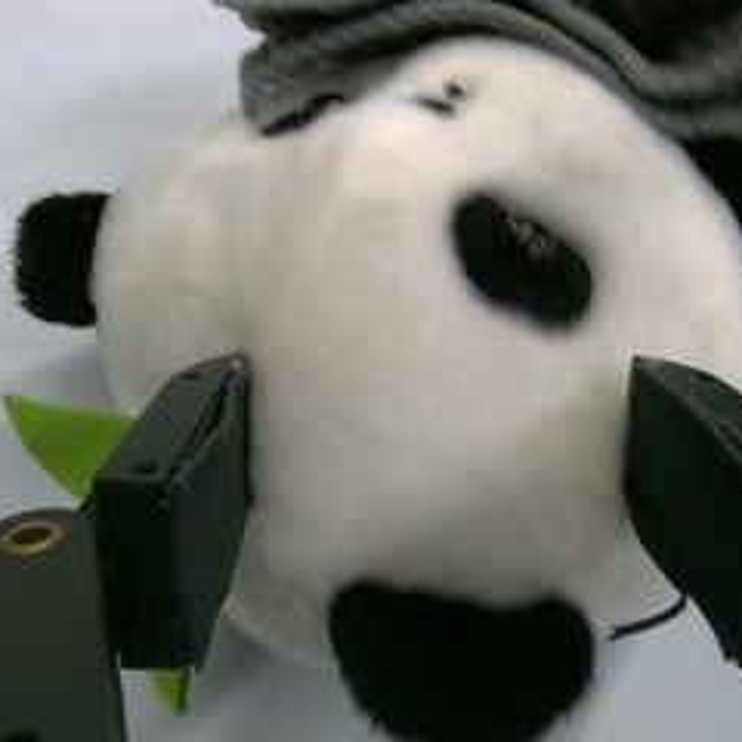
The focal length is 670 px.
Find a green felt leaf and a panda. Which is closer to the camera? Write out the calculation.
Green felt leaf: at (69, 437), depth: about 15.0 cm
Panda: at (437, 236), depth: about 11.2 cm
Comparison: 11.2 < 15.0
Answer: panda
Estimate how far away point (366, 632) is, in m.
0.106
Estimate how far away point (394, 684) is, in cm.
10.3
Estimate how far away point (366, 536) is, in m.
0.109
